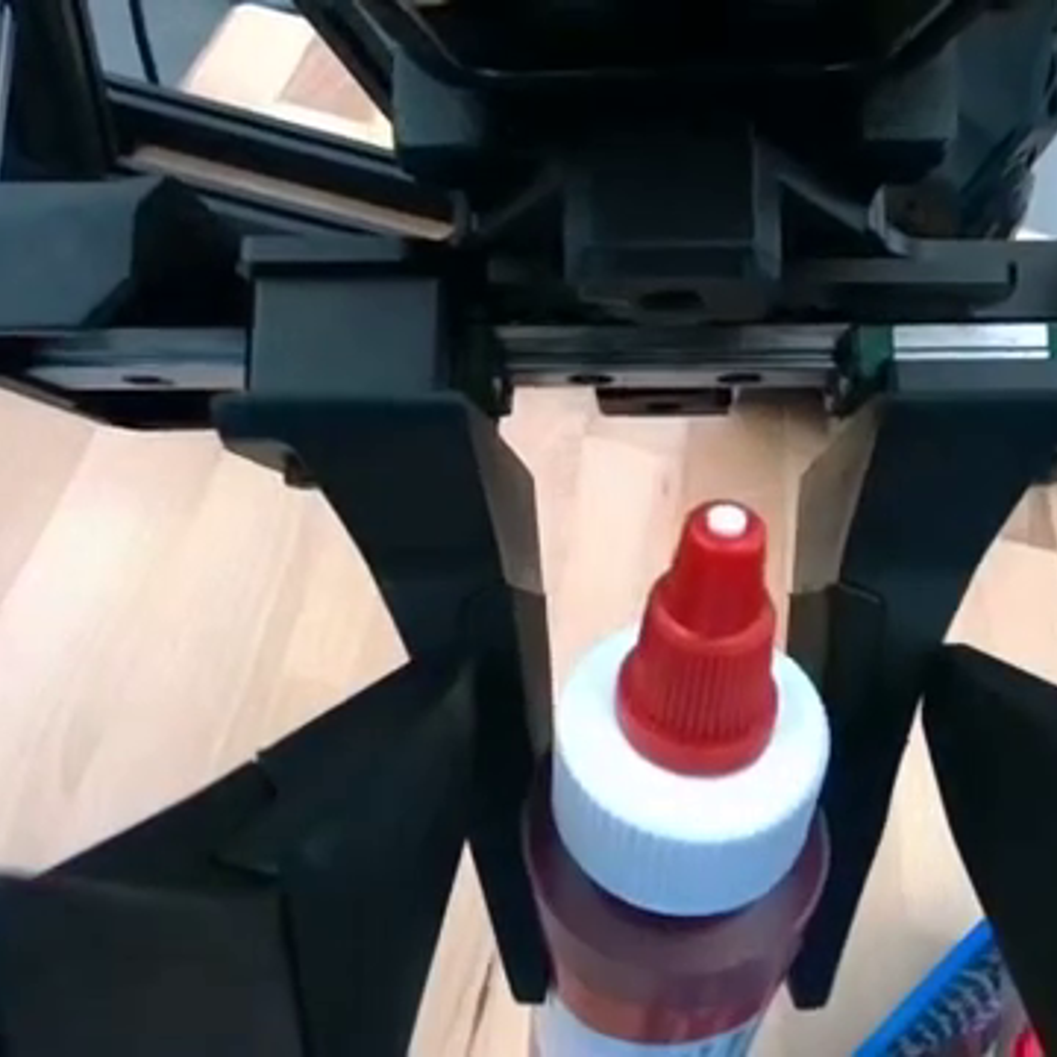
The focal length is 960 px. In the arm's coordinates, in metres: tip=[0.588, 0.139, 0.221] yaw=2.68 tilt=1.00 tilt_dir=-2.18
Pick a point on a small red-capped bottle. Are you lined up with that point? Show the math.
Small red-capped bottle: at (670, 823)
Where the gripper would land if lowered straight down: (717, 684)
Offset right in the image ≈ -0.010 m
Offset up in the image ≈ -0.021 m
Image right, in the arm's axes = (cos(yaw), sin(yaw)) = (cos(2.68), sin(2.68)) = (-0.895, 0.445)
Image up, in the arm's axes = (-sin(yaw), cos(yaw)) = (-0.445, -0.895)
Move = offset right * image right + offset up * image up = -0.010 * (-0.895, 0.445) + (-0.021) * (-0.445, -0.895) = (0.018, 0.014) m
Goal = tip + move = (0.588, 0.139) + (0.018, 0.014) = (0.606, 0.153) m
Length of the move = sqrt(0.018^2 + 0.014^2) = 0.023 m
Lined up (within 0.02 m)? 0.023 >= 0.02, so no
